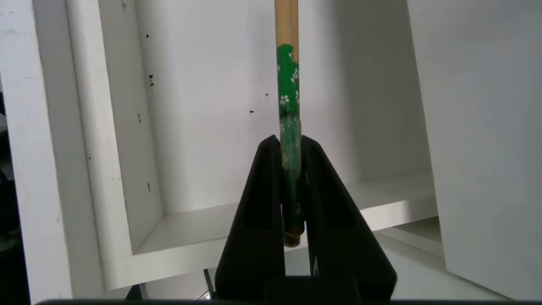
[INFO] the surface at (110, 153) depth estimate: 169 mm
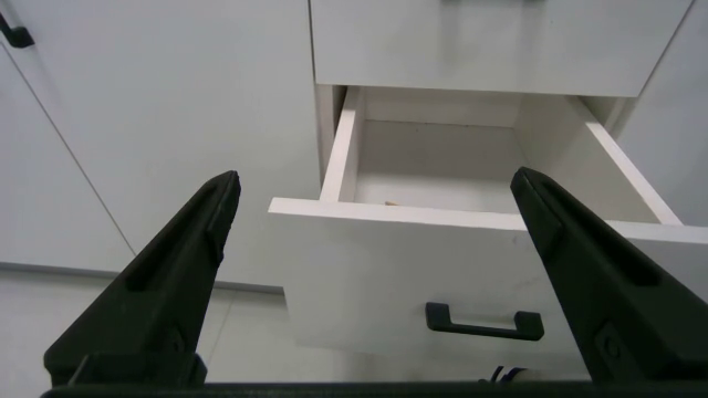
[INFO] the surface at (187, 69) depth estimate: 443 mm
